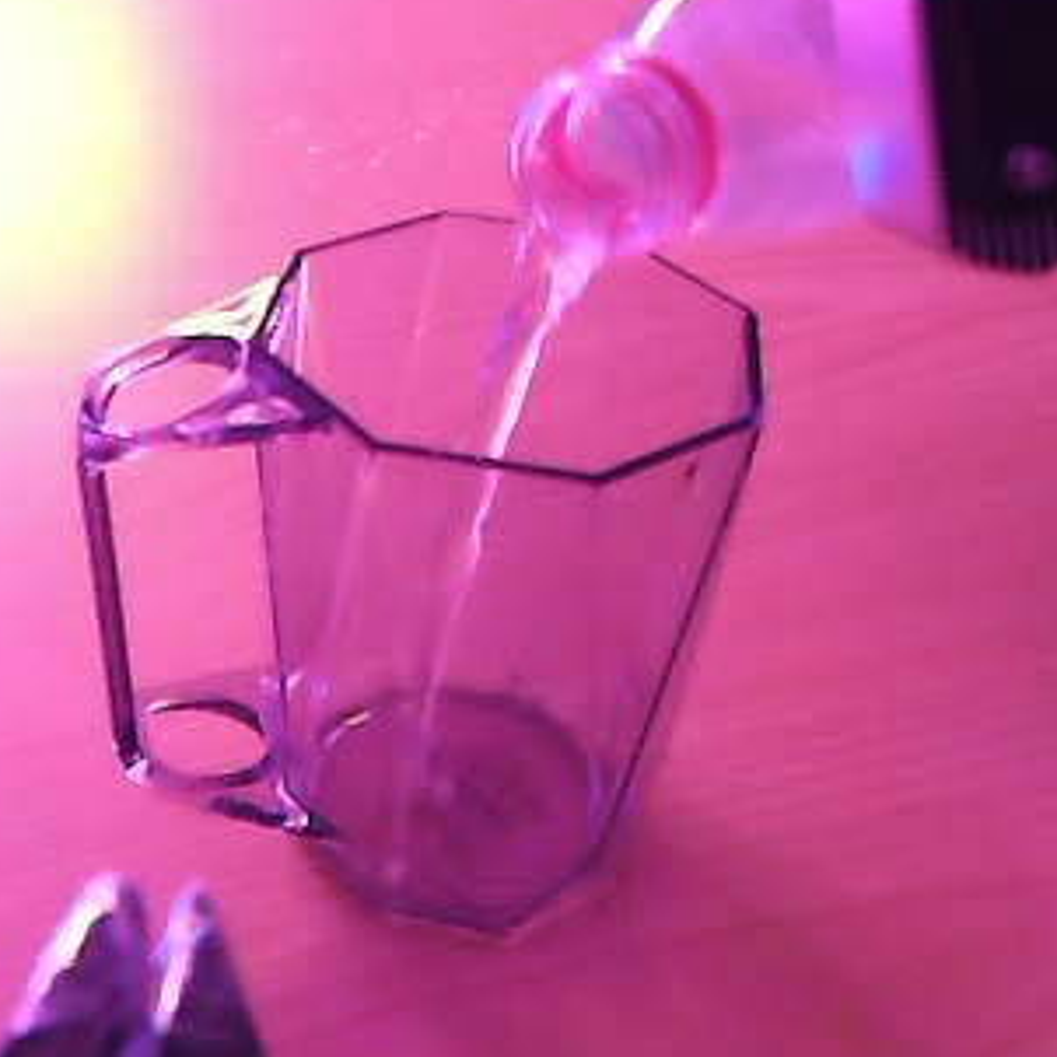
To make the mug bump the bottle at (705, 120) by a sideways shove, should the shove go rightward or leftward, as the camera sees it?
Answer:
Rightward
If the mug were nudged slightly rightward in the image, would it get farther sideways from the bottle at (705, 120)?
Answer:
No
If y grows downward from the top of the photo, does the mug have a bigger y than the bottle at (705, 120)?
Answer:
Yes
